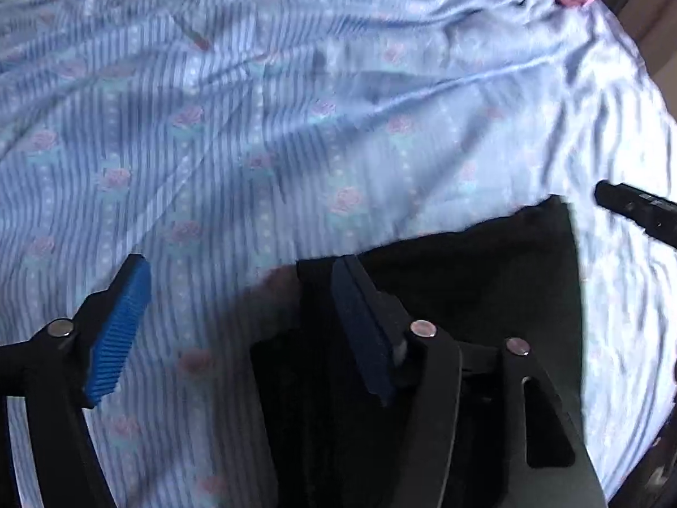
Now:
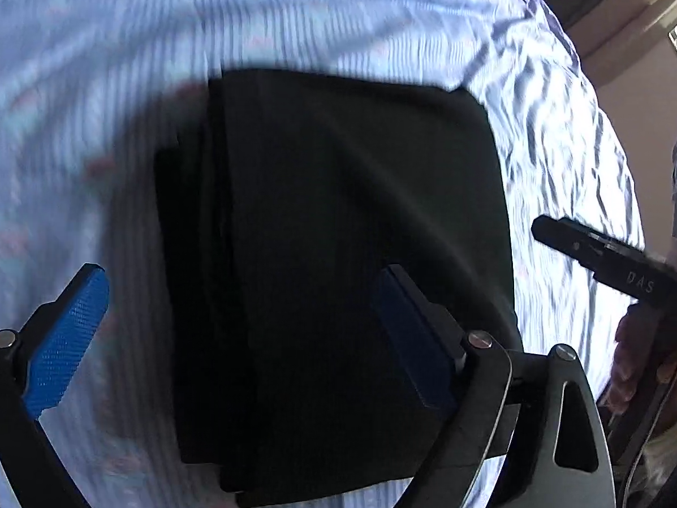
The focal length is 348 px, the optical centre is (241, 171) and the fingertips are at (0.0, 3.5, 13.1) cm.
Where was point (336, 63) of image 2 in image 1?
[425, 210]
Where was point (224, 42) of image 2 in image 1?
[306, 208]
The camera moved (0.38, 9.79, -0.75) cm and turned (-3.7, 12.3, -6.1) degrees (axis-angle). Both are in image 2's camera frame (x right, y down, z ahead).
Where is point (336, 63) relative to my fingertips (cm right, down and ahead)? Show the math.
Same point in image 1: (425, 210)
Lens distortion: too large to triangulate
Estimated depth ~ 24.1 cm
Right of the camera ~ 7.1 cm
Down from the camera ~ -8.0 cm
From the fingertips = (right, down, depth) - fingertips = (7.1, -8.0, 24.1) - (0.0, 3.5, 13.1) = (7.1, -11.5, 11.0) cm
Would the fingertips close on that exact spot? no
